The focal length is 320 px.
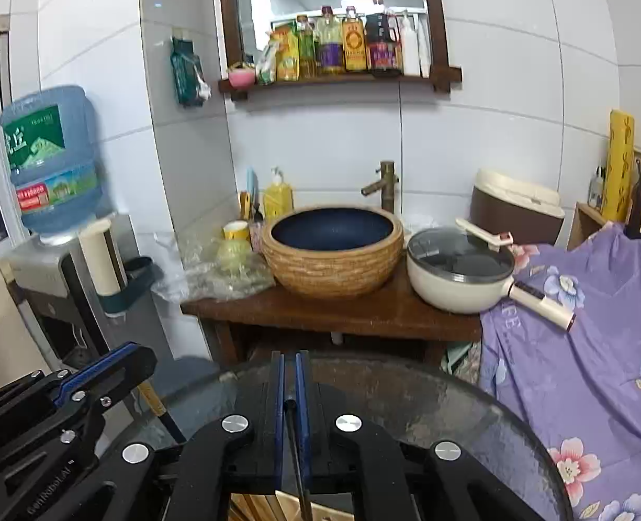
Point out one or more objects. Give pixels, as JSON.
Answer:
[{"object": "thin dark utensil", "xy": [300, 468]}, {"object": "round glass table", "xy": [471, 410]}, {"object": "purple floral cloth", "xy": [602, 337]}]

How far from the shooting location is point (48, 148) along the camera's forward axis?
53.1cm

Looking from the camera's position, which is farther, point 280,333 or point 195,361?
point 280,333

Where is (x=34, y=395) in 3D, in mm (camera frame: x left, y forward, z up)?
(143, 103, -67)

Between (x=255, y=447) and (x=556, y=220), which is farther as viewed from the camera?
(x=556, y=220)

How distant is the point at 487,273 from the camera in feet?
2.17

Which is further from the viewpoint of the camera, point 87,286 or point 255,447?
point 87,286

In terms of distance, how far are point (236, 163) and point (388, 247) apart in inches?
26.07

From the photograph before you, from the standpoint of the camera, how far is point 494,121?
0.87 metres

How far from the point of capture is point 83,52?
587mm

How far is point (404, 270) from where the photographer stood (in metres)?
0.91

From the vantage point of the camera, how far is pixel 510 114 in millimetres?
843

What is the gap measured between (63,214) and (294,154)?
75.1 cm

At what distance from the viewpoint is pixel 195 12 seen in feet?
2.47

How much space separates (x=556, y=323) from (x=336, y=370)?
1.649ft

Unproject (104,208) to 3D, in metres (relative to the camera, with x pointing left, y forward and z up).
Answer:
(0.626, 0.783, 0.163)

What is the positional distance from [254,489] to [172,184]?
854 millimetres

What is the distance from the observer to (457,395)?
52.2 cm
